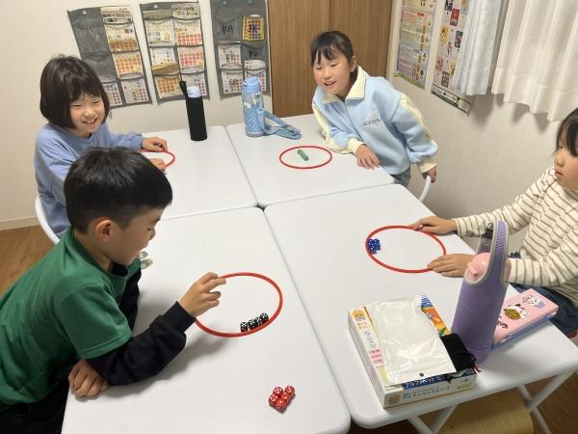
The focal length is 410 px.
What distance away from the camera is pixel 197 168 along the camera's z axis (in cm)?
162

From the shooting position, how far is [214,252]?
1117 millimetres

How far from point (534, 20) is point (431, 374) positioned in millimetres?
1329

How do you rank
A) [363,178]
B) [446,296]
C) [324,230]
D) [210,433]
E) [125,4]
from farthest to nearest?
1. [125,4]
2. [363,178]
3. [324,230]
4. [446,296]
5. [210,433]

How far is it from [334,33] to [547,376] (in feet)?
4.53

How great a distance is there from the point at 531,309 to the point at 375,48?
2032 mm

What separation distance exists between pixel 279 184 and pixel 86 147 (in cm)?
72

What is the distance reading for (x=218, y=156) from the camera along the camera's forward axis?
1.71 m

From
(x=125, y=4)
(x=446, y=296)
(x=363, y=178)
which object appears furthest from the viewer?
(x=125, y=4)

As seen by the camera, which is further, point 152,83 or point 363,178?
point 152,83

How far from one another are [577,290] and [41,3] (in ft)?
8.25

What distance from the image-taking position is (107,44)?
7.01 feet

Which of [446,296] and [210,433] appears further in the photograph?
[446,296]

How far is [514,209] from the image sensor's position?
4.20 feet

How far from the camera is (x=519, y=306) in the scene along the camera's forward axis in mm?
861

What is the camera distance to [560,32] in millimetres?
1338

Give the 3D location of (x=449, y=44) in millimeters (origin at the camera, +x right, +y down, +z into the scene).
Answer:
(751, -806, 1928)

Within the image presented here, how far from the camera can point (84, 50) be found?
2125 millimetres

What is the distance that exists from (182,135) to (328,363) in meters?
1.43

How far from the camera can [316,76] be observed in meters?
1.71

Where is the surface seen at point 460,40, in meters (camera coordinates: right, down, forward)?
(0.77, -0.79, 1.84)

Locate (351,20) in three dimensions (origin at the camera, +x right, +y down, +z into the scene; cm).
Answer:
(36, -112, 236)
